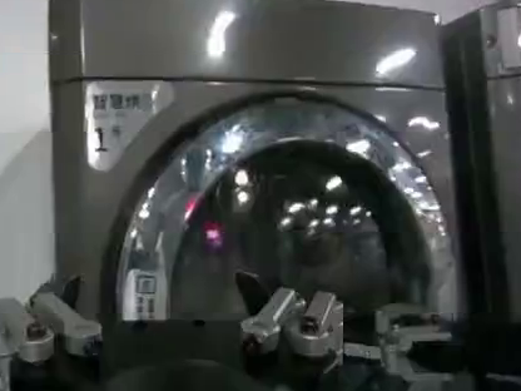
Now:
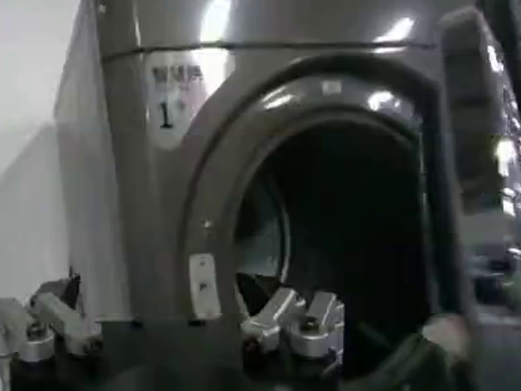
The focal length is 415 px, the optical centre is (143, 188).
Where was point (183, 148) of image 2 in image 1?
[116, 171]
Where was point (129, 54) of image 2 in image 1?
[74, 81]
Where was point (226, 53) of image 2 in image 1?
[166, 84]
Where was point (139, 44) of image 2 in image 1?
[84, 72]
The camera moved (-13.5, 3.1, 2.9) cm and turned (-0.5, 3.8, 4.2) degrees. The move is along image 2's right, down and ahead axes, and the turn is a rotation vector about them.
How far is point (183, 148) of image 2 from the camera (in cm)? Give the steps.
In image 1: (116, 171)
Lens distortion: small
Without the rotation = (116, 171) rotated by (0.5, -3.8, -4.2) degrees = (87, 170)
Disparity in x = 87 - 183 = -96 px
Pixels from centre = 87 - 143 = -56 px
Depth = (focal length * move right - pixels from centre * move ahead) / disparity = (415 * (-13.5) - (-56) * 2.9) / (-96) = (-5602.5 - (-162.4)) / (-96) = -5440.1 / (-96) = 56.7 cm
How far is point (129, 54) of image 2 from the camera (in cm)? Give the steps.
In image 1: (74, 81)
Lens distortion: small
Without the rotation = (74, 81) rotated by (0.5, -3.8, -4.2) degrees = (37, 82)
Disparity in x = 37 - 129 = -92 px
Pixels from centre = 37 - 143 = -106 px
Depth = (focal length * move right - pixels from centre * move ahead) / disparity = (415 * (-13.5) - (-106) * 2.9) / (-92) = (-5602.5 - (-307.4)) / (-92) = -5295.1 / (-92) = 57.6 cm
